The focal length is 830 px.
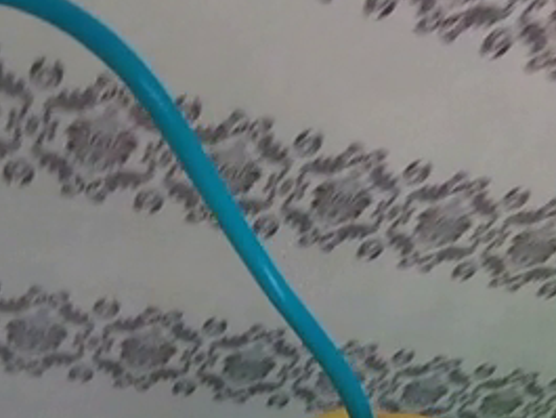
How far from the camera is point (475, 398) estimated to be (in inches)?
21.36

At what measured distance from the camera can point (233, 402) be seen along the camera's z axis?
518 millimetres

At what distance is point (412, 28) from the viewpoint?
1.162 ft

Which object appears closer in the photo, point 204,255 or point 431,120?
point 431,120

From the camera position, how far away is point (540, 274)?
46.9cm

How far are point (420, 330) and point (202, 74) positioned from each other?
0.219 meters

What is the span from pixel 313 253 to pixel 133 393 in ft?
0.479

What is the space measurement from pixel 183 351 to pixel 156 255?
3.04 inches

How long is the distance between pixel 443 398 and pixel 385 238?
15.6 centimetres

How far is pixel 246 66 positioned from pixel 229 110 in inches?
0.96

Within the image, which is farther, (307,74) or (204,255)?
(204,255)

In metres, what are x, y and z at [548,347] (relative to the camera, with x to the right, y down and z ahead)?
(0.173, 0.088, 0.516)

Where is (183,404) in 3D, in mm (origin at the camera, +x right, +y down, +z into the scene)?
(-55, 116, 514)

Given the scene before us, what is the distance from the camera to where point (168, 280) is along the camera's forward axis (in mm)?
443

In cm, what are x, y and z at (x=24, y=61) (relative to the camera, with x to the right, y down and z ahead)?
(-10.4, -6.1, 35.1)

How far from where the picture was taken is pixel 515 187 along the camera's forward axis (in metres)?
0.422

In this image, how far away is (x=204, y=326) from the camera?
470 mm

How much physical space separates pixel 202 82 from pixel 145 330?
16.3 cm

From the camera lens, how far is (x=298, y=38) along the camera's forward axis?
1.160 ft

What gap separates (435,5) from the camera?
0.347 meters
